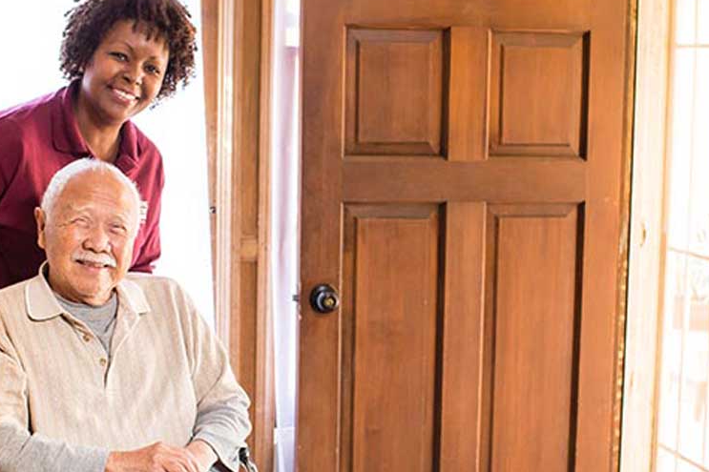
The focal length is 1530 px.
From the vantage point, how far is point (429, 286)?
3531mm

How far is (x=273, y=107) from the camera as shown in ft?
12.4

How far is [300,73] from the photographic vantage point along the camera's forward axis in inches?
135

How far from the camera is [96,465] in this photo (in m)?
2.52

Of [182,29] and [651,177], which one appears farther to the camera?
[651,177]

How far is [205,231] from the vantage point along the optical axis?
3.74 m

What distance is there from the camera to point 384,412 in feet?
11.6

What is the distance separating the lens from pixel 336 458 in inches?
138

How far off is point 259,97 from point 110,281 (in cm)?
117

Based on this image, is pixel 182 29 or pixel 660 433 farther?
pixel 660 433

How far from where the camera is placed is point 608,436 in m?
3.66

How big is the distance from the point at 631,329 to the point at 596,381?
0.17 meters

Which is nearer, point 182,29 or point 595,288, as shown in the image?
point 182,29

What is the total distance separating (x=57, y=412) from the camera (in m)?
2.62

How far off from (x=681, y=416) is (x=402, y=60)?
1131mm

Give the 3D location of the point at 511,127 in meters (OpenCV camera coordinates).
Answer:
(0.36, -0.25, 3.54)

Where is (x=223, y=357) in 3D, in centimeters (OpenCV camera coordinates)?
(-24, 22, 283)

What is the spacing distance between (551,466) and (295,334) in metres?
0.69

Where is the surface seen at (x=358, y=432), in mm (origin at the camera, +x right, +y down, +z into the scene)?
(9, 454, 3518)

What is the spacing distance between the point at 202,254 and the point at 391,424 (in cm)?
64

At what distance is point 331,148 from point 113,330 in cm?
89
